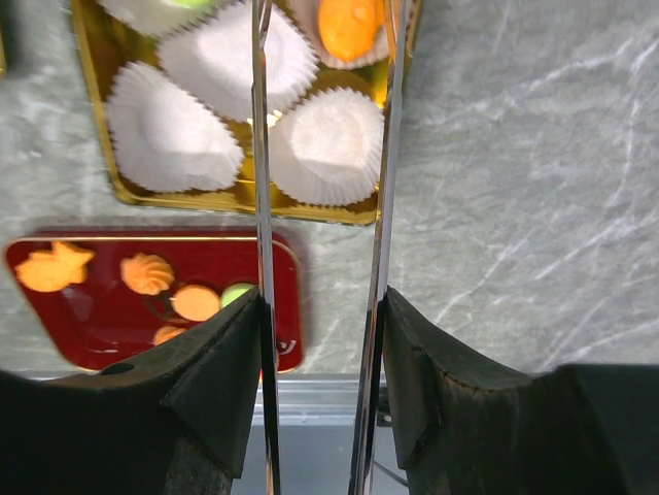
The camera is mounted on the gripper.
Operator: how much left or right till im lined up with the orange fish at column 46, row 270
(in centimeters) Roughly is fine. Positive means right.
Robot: -23
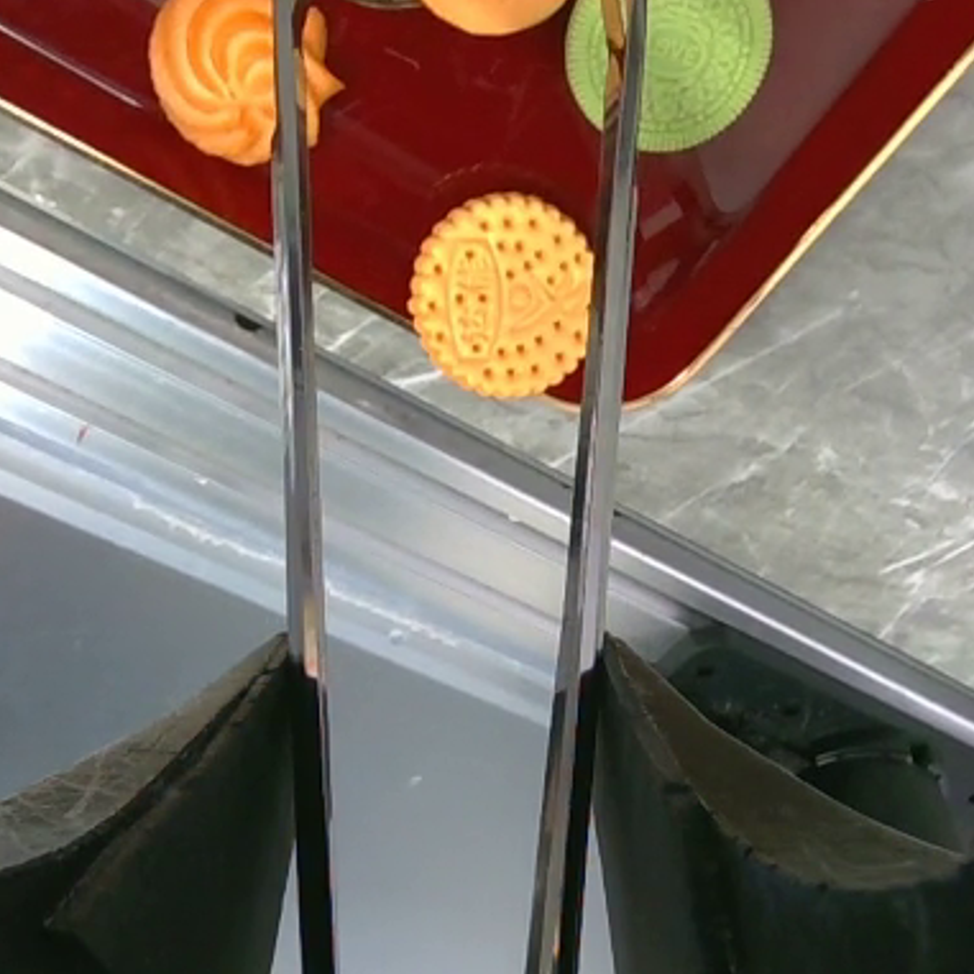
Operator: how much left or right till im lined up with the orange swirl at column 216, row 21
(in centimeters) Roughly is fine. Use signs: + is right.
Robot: -5
